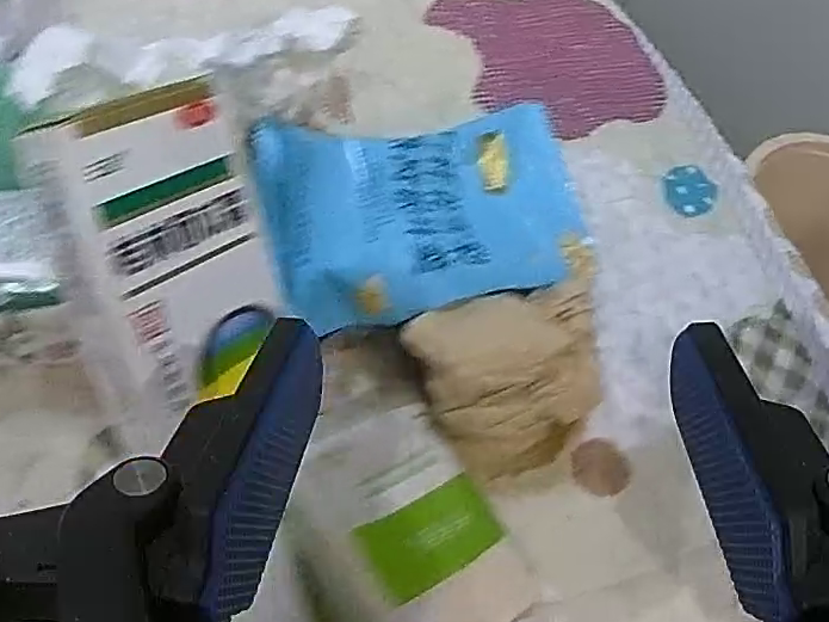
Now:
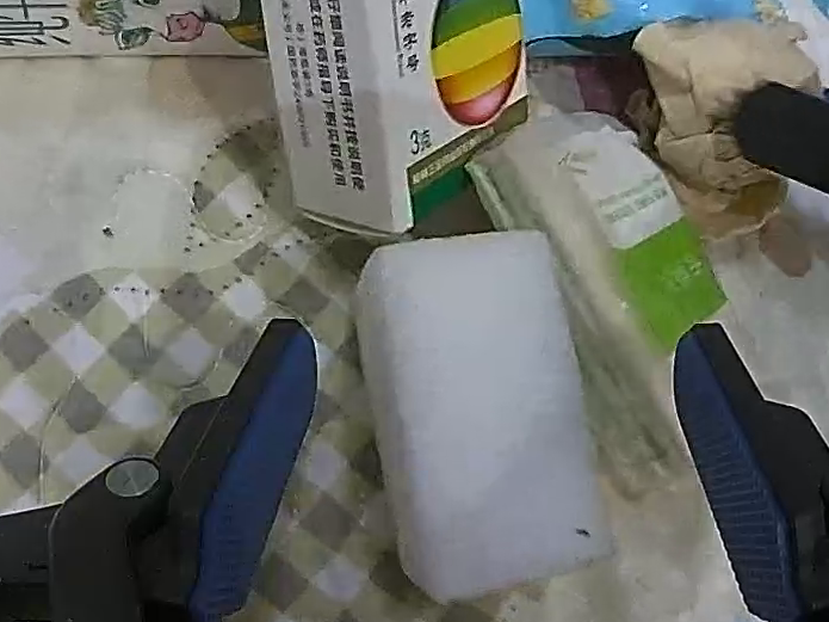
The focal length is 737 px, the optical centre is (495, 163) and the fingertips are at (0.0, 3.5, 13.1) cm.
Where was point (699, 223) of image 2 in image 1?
[484, 472]
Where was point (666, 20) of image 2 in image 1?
[438, 307]
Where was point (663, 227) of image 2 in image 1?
[423, 494]
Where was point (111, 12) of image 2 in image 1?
[3, 347]
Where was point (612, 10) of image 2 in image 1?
[392, 303]
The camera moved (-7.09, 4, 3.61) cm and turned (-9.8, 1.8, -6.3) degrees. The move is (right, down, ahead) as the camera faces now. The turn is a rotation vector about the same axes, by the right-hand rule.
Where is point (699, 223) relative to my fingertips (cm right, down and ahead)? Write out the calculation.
Match in image 1: (484, 472)
Lens distortion: large, but it has little effect on this depth
Without the rotation = (484, 472) rotated by (9.8, -1.8, 6.3) degrees = (437, 329)
Shift in x = 437 - 699 = -262 px
Pixels from centre = 437 - 495 = -58 px
Depth = (focal length * move right - pixels from centre * move ahead) / shift = (737 * (-7.09) - (-58) * 3.61) / (-262) = (-5225.33 - (-209.38)) / (-262) = -5015.95 / (-262) = 19.1 cm
Right of the camera ~ 5.5 cm
Down from the camera ~ 1.6 cm
Offset = (right, down, depth) - fingertips = (5.5, 1.6, 19.1) - (0.0, 3.5, 13.1) = (5.5, -1.9, 6.0) cm
Would closing now pinch that exact spot? no
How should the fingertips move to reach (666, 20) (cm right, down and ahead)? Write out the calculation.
Match in image 1: (438, 307)
Lens distortion: small
Without the rotation = (438, 307) rotated by (9.8, -1.8, 6.3) degrees = (407, 171)
Shift in x = 407 - 666 = -259 px
Pixels from centre = 407 - 495 = -88 px
Depth = (focal length * move right - pixels from centre * move ahead) / shift = (737 * (-7.09) - (-88) * 3.61) / (-259) = (-5225.33 - (-317.68)) / (-259) = -4907.65 / (-259) = 18.9 cm
Right of the camera ~ 4.6 cm
Down from the camera ~ -3.8 cm
Offset = (right, down, depth) - fingertips = (4.6, -3.8, 18.9) - (0.0, 3.5, 13.1) = (4.6, -7.3, 5.8) cm
Would closing now pinch that exact spot? no
